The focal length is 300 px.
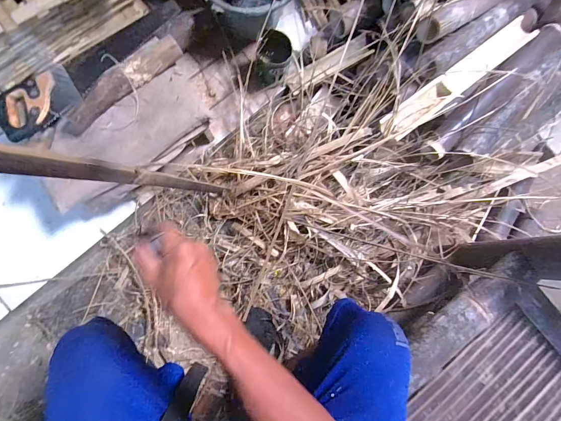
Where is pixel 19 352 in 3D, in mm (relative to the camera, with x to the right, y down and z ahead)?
(-674, 366, 780)

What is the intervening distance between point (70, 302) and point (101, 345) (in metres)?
0.43

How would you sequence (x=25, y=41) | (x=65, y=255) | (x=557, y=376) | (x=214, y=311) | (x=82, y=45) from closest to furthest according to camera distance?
(x=214, y=311) < (x=557, y=376) < (x=25, y=41) < (x=82, y=45) < (x=65, y=255)

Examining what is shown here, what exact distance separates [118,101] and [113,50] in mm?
146

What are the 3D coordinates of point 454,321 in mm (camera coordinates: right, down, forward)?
(317, 202, 547)

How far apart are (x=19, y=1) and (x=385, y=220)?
0.92m

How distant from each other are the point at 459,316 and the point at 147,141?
0.72 metres

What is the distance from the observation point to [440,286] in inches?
27.88

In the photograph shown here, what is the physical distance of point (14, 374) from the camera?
2.553 feet

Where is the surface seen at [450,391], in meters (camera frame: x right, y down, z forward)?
(0.295, 0.315, 0.522)

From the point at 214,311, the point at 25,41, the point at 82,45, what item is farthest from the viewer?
the point at 82,45

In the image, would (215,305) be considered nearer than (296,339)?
Yes

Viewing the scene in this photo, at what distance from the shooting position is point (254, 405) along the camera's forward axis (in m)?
0.32

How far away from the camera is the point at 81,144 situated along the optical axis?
26.51 inches

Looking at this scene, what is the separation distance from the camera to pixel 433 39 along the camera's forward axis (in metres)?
0.69

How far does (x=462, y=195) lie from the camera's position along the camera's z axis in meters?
0.80

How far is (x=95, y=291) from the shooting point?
0.82 metres

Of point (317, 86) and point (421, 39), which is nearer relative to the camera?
point (421, 39)

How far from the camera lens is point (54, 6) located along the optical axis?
585 millimetres

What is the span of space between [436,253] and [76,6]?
3.279ft

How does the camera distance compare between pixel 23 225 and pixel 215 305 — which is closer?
pixel 215 305

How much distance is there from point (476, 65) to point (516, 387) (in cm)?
73.1

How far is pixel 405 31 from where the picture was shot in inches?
28.53
